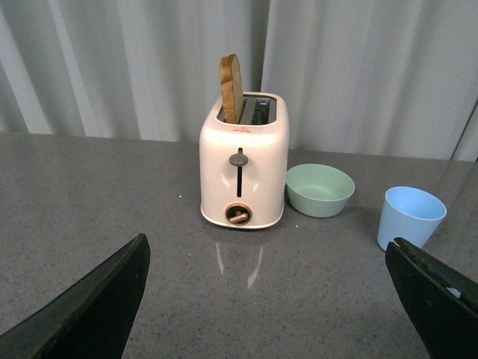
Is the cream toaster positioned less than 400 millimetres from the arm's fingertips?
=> Yes.
